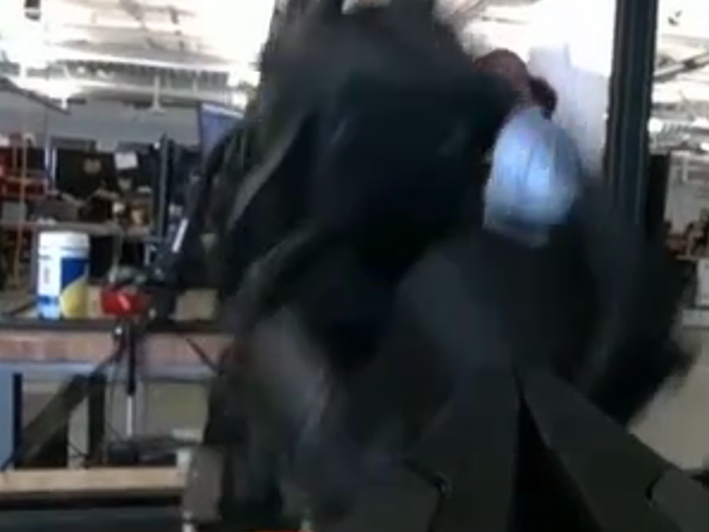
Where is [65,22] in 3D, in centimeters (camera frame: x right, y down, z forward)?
(-174.8, -148.8, 494.9)

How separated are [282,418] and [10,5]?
539.9 centimetres

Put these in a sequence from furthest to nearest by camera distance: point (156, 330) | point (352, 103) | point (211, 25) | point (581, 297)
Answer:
1. point (211, 25)
2. point (156, 330)
3. point (352, 103)
4. point (581, 297)

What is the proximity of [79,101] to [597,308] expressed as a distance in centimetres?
532.2

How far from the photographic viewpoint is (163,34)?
16.329 ft

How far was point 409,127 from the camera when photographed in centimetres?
18.1

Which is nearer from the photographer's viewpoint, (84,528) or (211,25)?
(84,528)

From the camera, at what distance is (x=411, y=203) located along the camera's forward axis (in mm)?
183

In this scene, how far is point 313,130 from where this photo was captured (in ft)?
0.598

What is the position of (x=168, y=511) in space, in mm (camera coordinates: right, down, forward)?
(-173, 232, 747)

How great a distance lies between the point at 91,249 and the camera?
79.67 inches

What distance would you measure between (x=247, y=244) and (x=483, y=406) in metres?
0.124

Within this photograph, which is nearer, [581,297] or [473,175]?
[581,297]

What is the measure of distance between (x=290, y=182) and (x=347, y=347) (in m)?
0.042

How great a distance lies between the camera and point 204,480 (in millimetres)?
768

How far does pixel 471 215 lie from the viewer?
0.598 ft

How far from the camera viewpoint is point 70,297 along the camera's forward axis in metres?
1.957

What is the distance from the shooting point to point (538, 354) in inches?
6.04

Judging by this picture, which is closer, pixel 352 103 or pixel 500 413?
pixel 500 413

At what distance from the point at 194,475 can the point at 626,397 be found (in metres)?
0.708

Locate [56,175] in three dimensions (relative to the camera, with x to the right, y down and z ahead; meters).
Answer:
(-1.781, -0.545, 4.880)

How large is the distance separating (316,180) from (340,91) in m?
0.022

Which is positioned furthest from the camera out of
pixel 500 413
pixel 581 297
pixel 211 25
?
pixel 211 25
